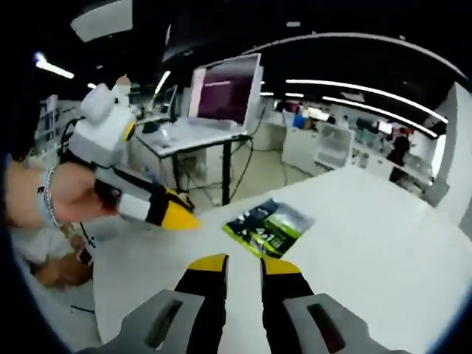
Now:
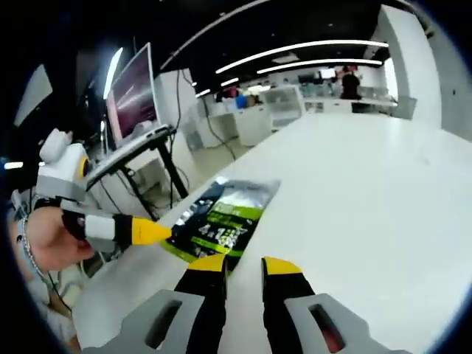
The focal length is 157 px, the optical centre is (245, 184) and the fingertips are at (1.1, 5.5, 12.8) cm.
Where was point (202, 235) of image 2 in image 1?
[258, 234]
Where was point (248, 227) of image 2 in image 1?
[287, 242]
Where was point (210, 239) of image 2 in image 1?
[263, 238]
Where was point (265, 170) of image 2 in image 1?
[307, 204]
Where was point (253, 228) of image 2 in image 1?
[291, 242]
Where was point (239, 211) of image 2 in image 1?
[285, 228]
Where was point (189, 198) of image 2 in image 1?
[245, 201]
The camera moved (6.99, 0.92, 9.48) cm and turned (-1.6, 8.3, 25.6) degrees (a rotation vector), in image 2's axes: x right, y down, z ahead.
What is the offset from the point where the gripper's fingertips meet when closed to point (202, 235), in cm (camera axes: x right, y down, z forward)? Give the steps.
In image 1: (258, 234)
Lens distortion: too large to triangulate
Depth ≈ 17.3 cm
Right of the camera ≈ -5.1 cm
Down from the camera ≈ 6.1 cm
Offset = (right, down, depth) - fingertips = (-5.1, 6.1, 17.3) - (1.1, 5.5, 12.8) = (-6.2, 0.6, 4.5) cm
Is that point where the fingertips would close? no
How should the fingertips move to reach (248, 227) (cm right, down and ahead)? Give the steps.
In image 1: (287, 242)
Lens distortion: too large to triangulate
Depth ≈ 16.9 cm
Right of the camera ≈ 0.3 cm
Down from the camera ≈ 4.8 cm
Offset = (right, down, depth) - fingertips = (0.3, 4.8, 16.9) - (1.1, 5.5, 12.8) = (-0.8, -0.7, 4.1) cm
Is that point where the fingertips would close? no
